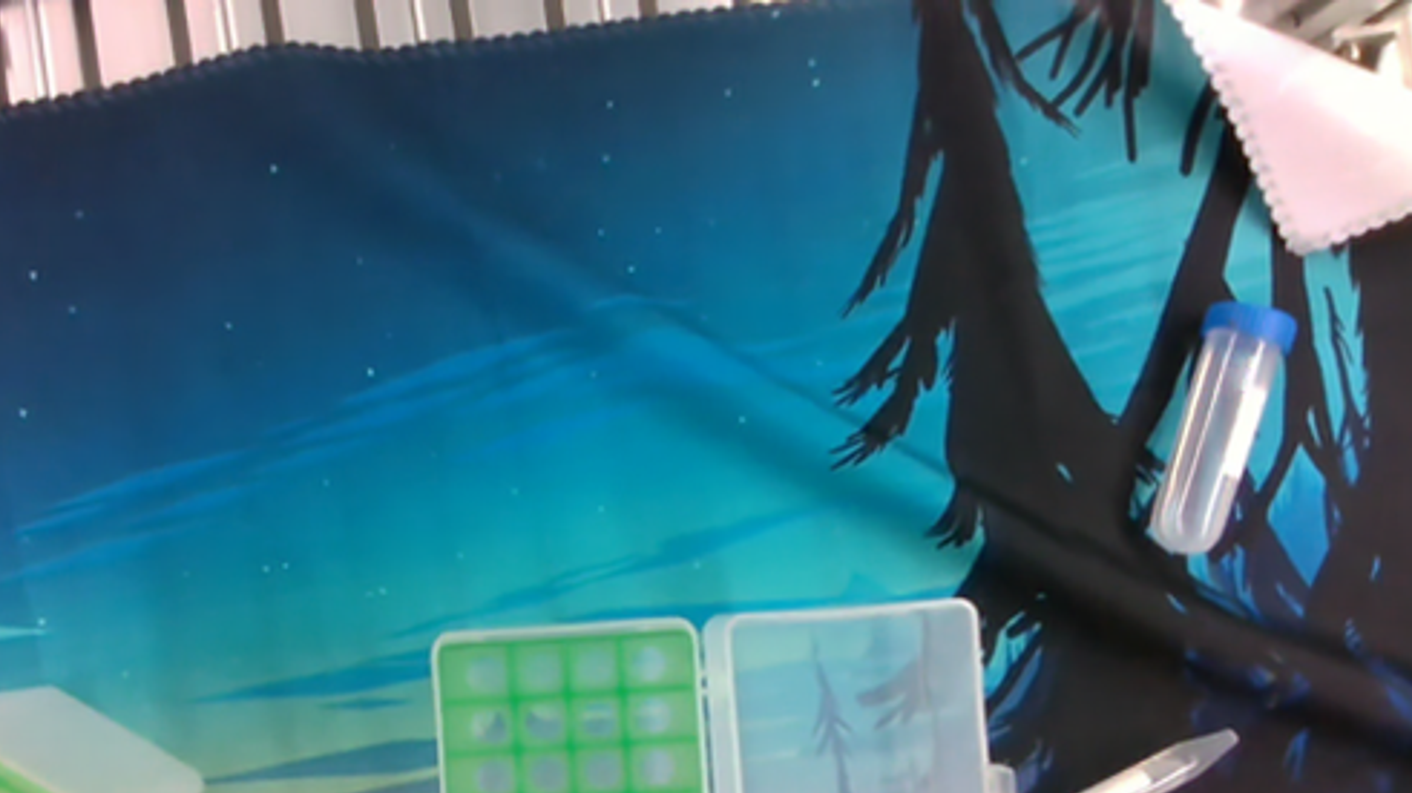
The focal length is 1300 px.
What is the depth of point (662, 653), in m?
0.421
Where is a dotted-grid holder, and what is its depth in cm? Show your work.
Position in the image: (567, 702)
Edges: (440, 763), (701, 747)
Apparent size = sqrt((701 - 440)**2 + (763 - 747)**2) = 261 px
Actual size ~ 8.5 cm
Distance from the camera = focal length * actual size / apparent size = 1300 * 8.5 / 261 = 42.3 cm
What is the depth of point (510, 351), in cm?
55.6
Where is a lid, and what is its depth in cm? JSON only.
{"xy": [849, 699], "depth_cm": 55.4}
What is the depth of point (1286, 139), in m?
0.546
